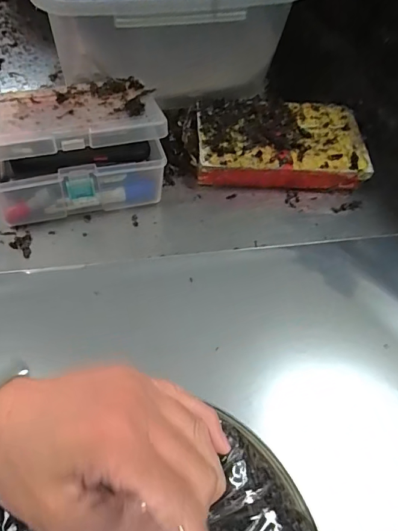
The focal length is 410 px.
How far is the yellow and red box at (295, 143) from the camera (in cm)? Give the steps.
Opposite edges: (197, 139), (367, 147)
True size ≈ 20.0 cm
Size in the image = √((367 - 197)² + (147 - 139)²) = 170 px
Depth = focal length × true size / size in the image = 410 × 20.0 / 170 = 48.2 cm
